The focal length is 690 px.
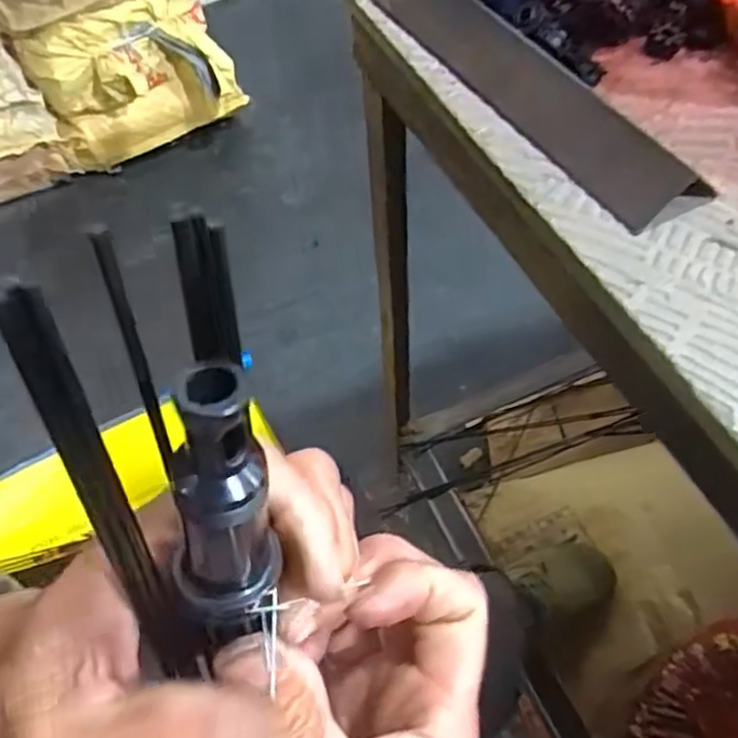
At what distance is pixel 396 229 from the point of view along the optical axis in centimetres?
72.4

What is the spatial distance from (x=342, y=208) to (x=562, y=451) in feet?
2.56

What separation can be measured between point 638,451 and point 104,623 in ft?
3.21

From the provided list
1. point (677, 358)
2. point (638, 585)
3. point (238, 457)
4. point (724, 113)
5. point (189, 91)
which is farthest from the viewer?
point (189, 91)

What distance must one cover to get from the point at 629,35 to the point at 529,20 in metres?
0.06

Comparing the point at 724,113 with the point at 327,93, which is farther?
the point at 327,93

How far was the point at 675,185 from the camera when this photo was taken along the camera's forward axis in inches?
12.02

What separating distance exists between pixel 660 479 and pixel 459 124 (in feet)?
2.56

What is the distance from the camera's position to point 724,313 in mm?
289

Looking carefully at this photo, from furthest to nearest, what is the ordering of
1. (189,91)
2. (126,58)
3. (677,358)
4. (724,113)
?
(189,91) → (126,58) → (724,113) → (677,358)

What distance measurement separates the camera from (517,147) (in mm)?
349

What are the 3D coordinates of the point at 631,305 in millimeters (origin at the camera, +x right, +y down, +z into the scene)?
(111, -27, 293)

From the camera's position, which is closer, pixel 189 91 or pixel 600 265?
pixel 600 265

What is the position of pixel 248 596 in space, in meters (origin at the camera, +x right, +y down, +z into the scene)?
(-0.026, 0.049, 0.150)

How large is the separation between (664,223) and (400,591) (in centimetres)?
22.0

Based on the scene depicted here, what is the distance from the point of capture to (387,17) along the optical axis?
420 mm

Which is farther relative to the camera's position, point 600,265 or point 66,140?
point 66,140

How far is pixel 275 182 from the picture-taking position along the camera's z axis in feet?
5.32

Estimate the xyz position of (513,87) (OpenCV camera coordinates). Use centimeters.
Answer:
(7.6, -14.9, 36.2)

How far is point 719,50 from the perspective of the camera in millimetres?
396

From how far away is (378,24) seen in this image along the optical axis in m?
0.42

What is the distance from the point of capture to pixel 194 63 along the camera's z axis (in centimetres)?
147.6

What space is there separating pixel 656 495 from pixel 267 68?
153.4cm
